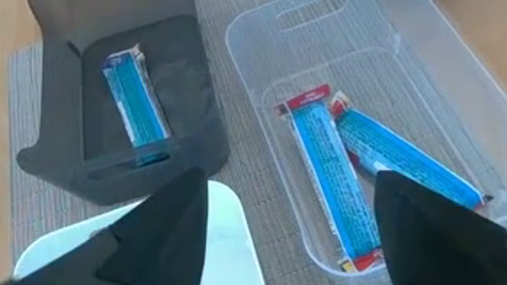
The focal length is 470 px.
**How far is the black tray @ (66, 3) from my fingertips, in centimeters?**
I estimate 39 centimeters.

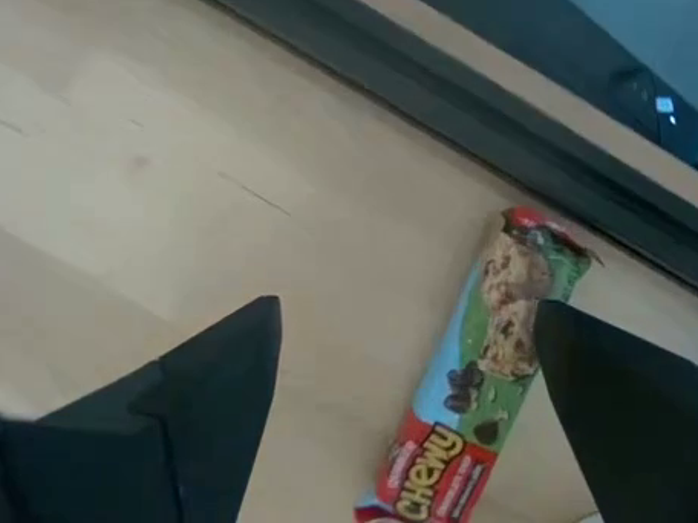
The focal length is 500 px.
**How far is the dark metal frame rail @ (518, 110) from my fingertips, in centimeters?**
I estimate 9 centimeters.

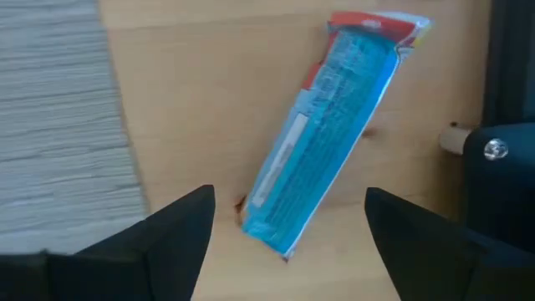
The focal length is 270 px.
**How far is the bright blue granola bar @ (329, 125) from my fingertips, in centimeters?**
I estimate 3 centimeters.

